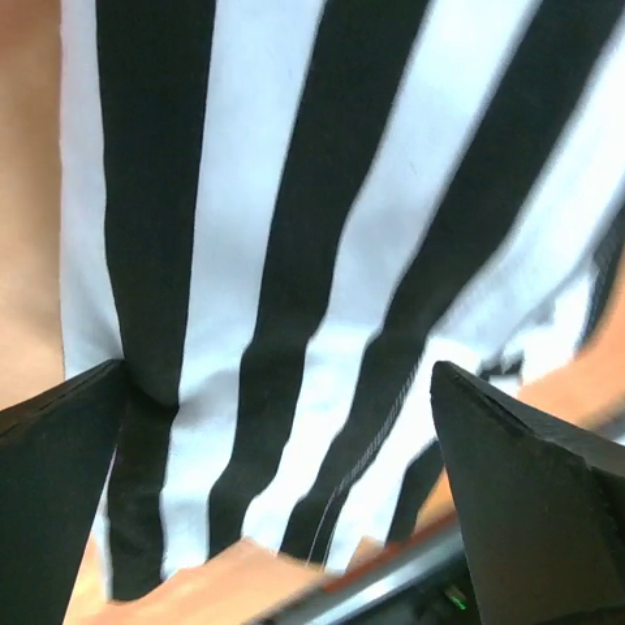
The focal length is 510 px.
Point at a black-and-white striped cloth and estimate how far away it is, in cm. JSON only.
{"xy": [327, 198], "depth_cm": 12.8}
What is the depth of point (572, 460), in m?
0.078
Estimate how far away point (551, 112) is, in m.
0.129
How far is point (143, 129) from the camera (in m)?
0.110
